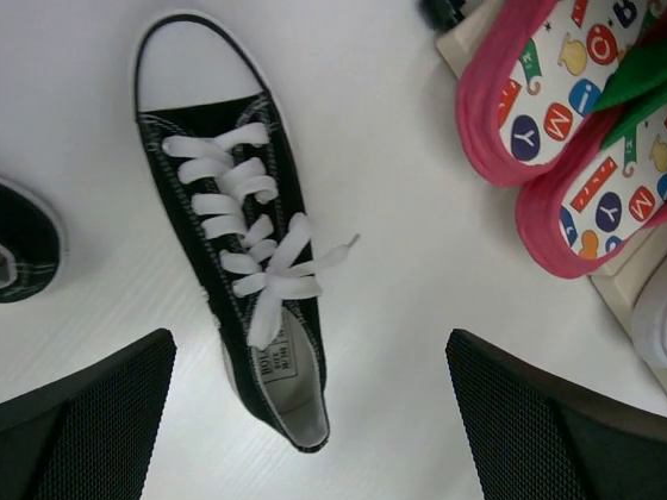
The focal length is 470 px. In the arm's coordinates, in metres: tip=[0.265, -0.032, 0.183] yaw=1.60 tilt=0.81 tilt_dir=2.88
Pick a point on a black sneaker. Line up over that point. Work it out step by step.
Black sneaker: at (212, 130)
Where the gripper would land: (262, 307)
Error right in the picture: about -0.018 m
Error up in the picture: about 0.091 m
Picture right, in the arm's axes = (cos(yaw), sin(yaw)) = (cos(1.60), sin(1.60)) = (-0.029, 1.000)
Picture up, in the arm's axes = (-sin(yaw), cos(yaw)) = (-1.000, -0.029)
Move = error right * picture right + error up * picture up = -0.018 * (-0.029, 1.000) + 0.091 * (-1.000, -0.029) = (-0.090, -0.021) m
New position = tip + move = (0.265, -0.032) + (-0.090, -0.021) = (0.175, -0.053) m
Length of the move = sqrt((-0.090)^2 + (-0.021)^2) = 0.092 m
Already lined up (within 0.02 m)? 0.092 >= 0.02, so no
